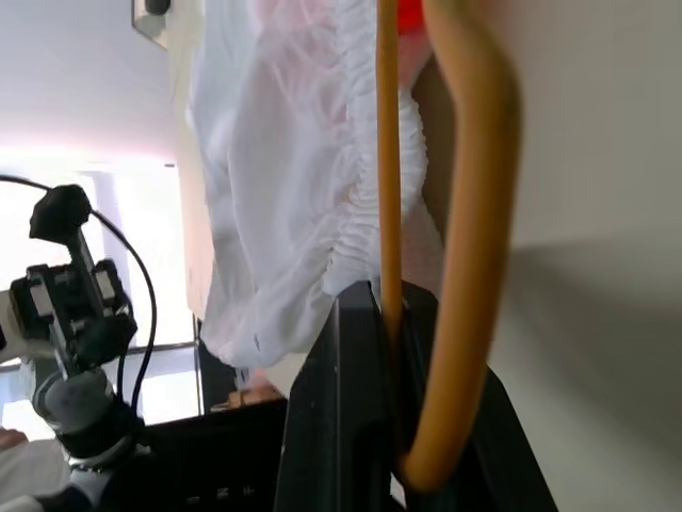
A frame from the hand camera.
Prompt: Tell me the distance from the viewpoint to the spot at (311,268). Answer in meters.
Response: 0.124 m

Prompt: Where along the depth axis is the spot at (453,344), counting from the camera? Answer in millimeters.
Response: 60 mm

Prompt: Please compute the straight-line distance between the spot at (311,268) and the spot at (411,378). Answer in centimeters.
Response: 6.4 cm

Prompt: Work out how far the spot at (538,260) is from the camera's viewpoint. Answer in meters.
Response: 0.105 m

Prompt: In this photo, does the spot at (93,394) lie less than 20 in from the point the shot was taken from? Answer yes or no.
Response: yes

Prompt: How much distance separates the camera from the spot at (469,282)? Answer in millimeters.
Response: 60 mm

